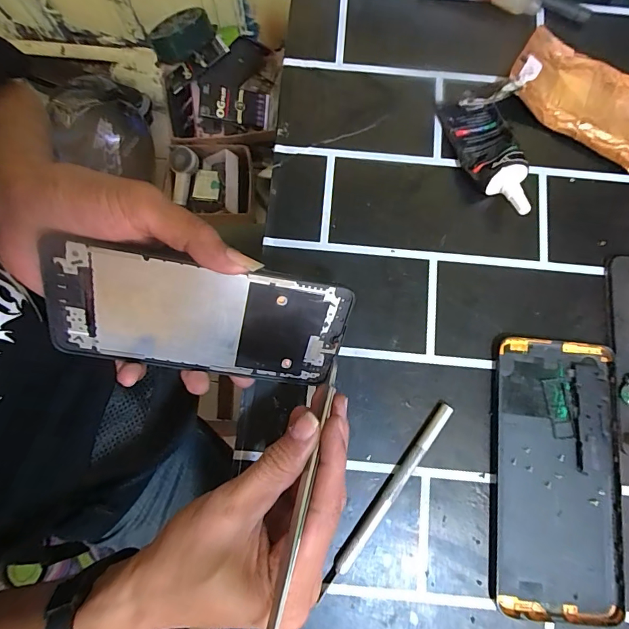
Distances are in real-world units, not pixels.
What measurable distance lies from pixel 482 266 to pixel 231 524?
221 mm

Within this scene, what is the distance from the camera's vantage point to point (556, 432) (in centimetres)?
26.3

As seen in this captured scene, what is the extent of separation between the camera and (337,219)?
0.288 metres

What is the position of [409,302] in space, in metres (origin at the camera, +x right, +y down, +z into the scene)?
(0.064, -0.008, 0.281)

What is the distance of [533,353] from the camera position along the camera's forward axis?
0.894 feet

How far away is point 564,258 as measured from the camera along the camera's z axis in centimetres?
28.6

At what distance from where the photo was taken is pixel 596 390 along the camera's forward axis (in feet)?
0.875

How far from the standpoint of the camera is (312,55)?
30.7 cm

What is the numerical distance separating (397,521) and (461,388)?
9.2 centimetres

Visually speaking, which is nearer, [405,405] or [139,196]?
[139,196]

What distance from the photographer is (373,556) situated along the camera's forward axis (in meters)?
0.251

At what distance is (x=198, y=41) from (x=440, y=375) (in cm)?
110.1

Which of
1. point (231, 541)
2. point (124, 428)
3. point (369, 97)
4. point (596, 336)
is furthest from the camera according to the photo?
point (124, 428)

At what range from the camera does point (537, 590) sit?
24.6 centimetres

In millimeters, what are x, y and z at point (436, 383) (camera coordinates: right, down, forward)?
(79, 45, 269)

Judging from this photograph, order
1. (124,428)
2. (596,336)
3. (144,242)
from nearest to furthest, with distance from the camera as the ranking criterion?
(144,242) < (596,336) < (124,428)

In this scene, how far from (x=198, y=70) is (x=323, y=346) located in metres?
1.015

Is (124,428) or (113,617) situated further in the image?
(124,428)

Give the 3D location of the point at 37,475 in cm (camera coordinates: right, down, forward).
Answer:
(-24.1, 14.0, 36.2)

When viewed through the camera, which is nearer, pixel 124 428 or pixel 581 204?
pixel 581 204

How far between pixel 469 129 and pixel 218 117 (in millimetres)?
866

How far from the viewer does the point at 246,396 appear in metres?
0.265

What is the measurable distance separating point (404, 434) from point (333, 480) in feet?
0.275
